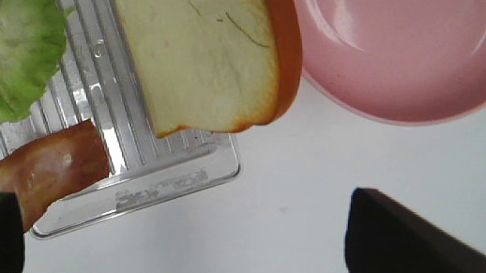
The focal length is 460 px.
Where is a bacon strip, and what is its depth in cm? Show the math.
Pixel: (55, 166)
Endpoints: (17, 149), (45, 210)
Span in the image = sqrt((45 - 17)^2 + (210 - 149)^2) = 67 px
Physical span ≈ 4.2 cm
Distance from the camera = focal length * physical span / span in the image = 460 * 4.2 / 67 = 28.8 cm
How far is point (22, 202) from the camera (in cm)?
26.2
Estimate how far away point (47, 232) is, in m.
0.32
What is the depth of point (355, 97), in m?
0.32
